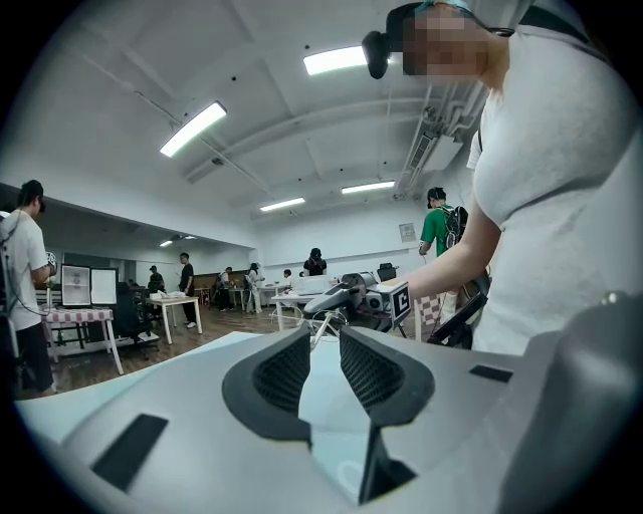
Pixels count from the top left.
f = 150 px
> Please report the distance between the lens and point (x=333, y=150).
2.869 meters
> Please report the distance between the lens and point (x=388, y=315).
0.230 meters
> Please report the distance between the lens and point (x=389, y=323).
0.229 meters
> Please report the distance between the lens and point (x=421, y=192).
4.322 meters
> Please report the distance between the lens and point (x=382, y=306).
0.233 meters
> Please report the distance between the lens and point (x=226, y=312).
3.923 meters
